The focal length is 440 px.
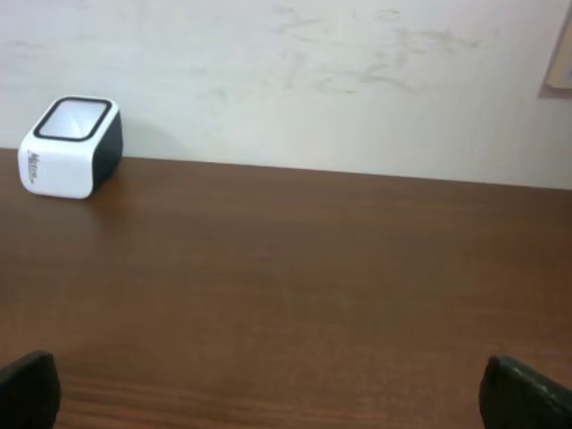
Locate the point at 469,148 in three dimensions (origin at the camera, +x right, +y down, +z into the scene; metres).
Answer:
(0.253, -0.092, 0.611)

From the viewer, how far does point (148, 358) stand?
1.010 ft

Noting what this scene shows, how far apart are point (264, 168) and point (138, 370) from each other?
37.8 cm

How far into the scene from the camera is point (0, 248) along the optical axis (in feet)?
1.34

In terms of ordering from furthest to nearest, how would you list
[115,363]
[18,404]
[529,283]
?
1. [529,283]
2. [115,363]
3. [18,404]

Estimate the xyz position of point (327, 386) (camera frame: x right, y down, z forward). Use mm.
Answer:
(28, 119, 301)

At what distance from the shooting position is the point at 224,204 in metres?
0.52

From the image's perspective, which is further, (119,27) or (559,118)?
(559,118)

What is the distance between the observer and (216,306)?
363 mm

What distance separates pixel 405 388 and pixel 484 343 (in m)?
0.09

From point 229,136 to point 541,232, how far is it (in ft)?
1.35

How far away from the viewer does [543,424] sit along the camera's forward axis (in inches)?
2.99

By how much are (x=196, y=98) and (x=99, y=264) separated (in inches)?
11.02

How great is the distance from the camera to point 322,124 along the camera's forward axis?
0.60m

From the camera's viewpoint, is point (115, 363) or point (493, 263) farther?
point (493, 263)

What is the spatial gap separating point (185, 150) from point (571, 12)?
1.687ft

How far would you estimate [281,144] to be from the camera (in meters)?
0.61

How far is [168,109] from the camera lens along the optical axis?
0.59 meters

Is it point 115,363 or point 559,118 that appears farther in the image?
point 559,118

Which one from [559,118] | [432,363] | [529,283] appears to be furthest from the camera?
[559,118]

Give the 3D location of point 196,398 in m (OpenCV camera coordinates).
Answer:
(-0.059, 0.121, 0.282)

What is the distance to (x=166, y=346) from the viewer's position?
0.32 metres

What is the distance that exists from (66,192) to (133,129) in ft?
0.49
